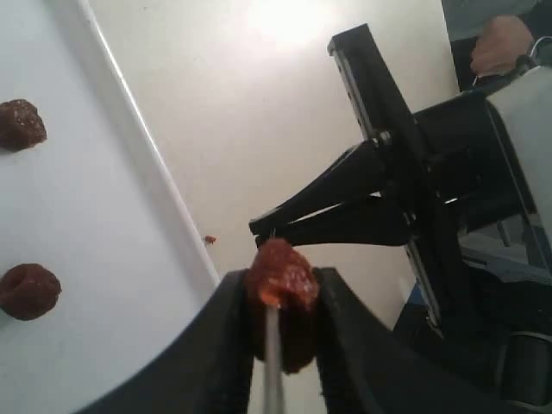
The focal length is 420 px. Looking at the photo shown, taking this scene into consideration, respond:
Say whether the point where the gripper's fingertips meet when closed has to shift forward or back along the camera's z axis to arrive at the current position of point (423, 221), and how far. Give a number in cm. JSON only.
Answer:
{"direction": "forward", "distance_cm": 7.5}

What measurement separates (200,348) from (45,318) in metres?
0.19

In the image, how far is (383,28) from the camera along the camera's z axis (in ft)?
1.82

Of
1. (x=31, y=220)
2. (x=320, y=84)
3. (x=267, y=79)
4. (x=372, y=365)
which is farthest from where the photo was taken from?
(x=320, y=84)

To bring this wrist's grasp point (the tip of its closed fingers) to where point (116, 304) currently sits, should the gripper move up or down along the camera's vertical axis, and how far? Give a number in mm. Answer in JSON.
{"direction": "down", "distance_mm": 38}

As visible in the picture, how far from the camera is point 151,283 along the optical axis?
0.906 feet

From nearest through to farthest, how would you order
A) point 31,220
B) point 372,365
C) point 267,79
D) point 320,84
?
1. point 372,365
2. point 31,220
3. point 267,79
4. point 320,84

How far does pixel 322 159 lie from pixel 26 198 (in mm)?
282

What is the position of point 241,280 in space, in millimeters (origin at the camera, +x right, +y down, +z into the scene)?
(-8, 24, 110)

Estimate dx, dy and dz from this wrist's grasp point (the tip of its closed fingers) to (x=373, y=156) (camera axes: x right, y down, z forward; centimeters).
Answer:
(4.4, -4.6, 7.6)

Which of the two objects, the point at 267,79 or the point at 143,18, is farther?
the point at 267,79

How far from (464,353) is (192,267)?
1.206 ft

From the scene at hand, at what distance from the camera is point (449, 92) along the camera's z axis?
74.3 cm

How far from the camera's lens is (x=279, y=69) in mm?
389

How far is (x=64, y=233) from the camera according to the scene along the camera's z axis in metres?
0.23

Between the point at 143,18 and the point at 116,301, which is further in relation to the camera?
the point at 143,18

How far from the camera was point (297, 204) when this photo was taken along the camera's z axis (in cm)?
19.7

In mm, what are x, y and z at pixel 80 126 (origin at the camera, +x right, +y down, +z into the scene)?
(-111, -35, 244)

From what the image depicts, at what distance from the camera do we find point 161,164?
10.89 inches

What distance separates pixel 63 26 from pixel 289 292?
21.8cm

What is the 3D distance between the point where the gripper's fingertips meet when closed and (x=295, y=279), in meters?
0.02

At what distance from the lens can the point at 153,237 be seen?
27.9cm

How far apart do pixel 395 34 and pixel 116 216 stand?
47.3 cm

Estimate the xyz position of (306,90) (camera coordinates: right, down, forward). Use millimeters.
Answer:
(32, -97, 421)

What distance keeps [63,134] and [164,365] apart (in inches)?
7.86

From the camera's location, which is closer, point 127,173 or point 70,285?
point 70,285

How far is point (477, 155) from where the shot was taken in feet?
0.62
